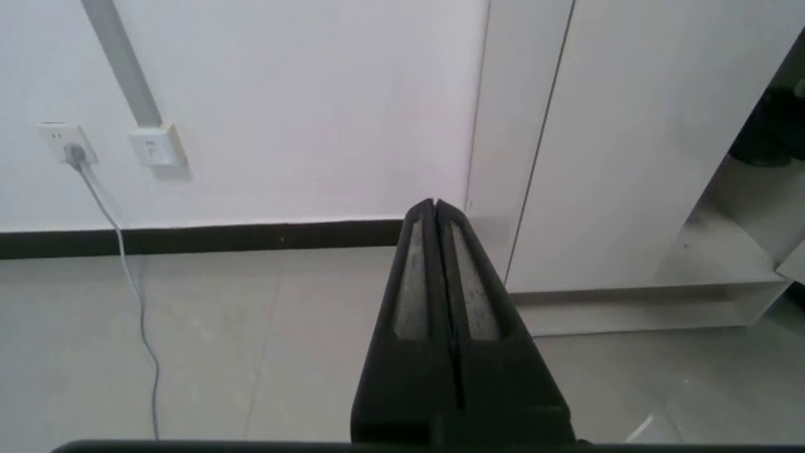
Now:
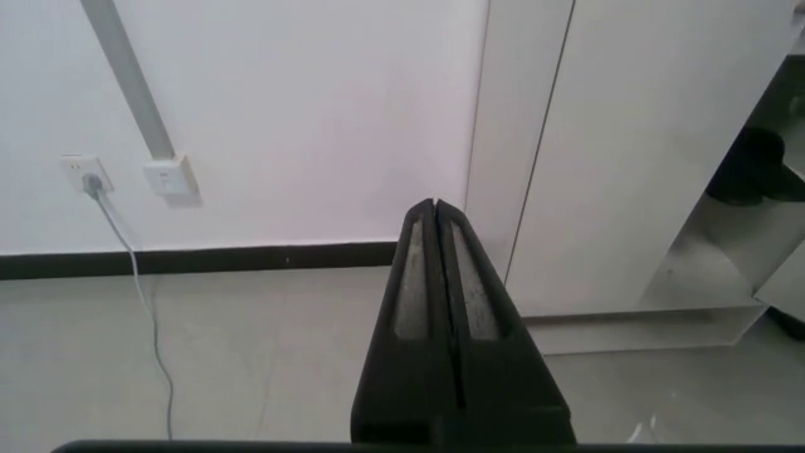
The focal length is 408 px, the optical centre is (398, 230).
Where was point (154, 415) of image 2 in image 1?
[138, 401]
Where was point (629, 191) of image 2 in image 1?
[648, 149]
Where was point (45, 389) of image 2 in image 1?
[24, 372]
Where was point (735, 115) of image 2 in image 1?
[767, 59]
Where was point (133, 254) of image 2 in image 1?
[120, 233]
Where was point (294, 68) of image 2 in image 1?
[288, 27]
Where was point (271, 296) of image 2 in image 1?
[265, 276]
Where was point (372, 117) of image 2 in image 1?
[371, 82]
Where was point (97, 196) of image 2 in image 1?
[80, 168]
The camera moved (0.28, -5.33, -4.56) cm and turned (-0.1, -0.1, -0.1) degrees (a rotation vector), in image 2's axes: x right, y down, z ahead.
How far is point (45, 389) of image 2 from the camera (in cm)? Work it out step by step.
In image 1: (24, 372)
Lens distortion: small
With the camera's turn undone = (24, 372) rotated by (0.1, 0.1, 0.1) degrees = (25, 370)
Disparity in x = 25 − 45 = -20 px
Pixels from centre = 25 − 398 = -373 px
Depth = (focal length × move right − pixels from centre × move ahead) / disparity = (408 × 0.28 − (-373) × (-4.56)) / (-20) = (114.24 − 1700.88) / (-20) = -1586.64 / (-20) = 79.3 cm
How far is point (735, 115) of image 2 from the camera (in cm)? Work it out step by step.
In image 1: (767, 59)
Lens distortion: too large to triangulate
Estimated depth ≈ 52.2 cm
